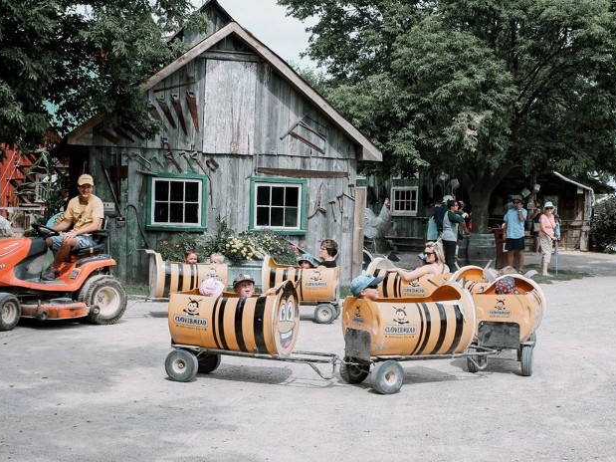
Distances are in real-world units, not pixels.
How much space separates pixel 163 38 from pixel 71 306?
7.75 m

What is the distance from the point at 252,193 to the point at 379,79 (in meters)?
6.77

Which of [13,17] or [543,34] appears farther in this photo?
[543,34]

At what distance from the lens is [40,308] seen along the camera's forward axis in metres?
11.1

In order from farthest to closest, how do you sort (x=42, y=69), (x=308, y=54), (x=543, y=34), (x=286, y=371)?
(x=308, y=54) > (x=543, y=34) > (x=42, y=69) > (x=286, y=371)

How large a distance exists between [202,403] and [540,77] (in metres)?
19.2

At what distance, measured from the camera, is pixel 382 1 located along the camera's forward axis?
26163mm

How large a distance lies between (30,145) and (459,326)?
976 cm

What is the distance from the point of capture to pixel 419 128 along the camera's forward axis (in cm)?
2239

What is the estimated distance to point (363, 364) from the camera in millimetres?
8130

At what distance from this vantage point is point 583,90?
75.7ft

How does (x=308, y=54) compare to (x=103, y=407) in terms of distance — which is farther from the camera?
(x=308, y=54)

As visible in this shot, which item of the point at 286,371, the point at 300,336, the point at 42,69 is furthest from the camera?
the point at 42,69

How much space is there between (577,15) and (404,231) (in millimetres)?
15840

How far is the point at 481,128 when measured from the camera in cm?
2129

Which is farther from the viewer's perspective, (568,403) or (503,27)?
(503,27)

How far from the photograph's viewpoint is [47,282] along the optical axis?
37.9 ft

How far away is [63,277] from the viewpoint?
1173 centimetres

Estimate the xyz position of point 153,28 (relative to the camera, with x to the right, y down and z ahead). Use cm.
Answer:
(-284, -373, 1526)

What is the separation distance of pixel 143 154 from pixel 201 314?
33.3 feet

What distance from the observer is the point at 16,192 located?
122 ft

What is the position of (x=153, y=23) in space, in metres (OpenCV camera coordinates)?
(-2.87, -3.86, 15.38)

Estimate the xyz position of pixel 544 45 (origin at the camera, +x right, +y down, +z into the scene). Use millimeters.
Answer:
(6333, -4963, 22230)
